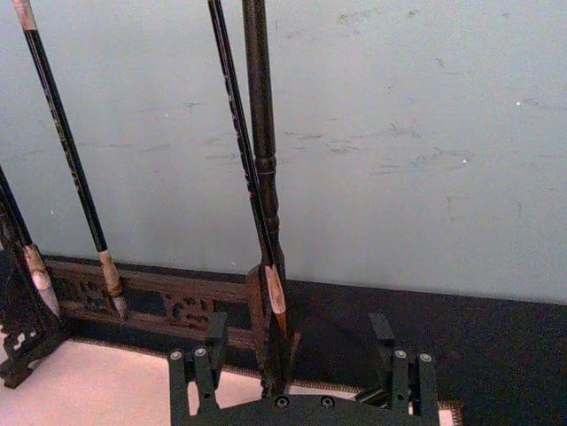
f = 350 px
the spot at [253, 334] depth: 265 mm
the spot at [477, 150] z-depth: 326 mm
point-to-point distance the spot at [253, 334]–the spot at [427, 283]: 234 mm
the spot at [321, 264] distance to camera: 429 mm
the spot at [510, 14] depth (from camera): 275 mm
the spot at [96, 98] z distance from camera: 411 mm
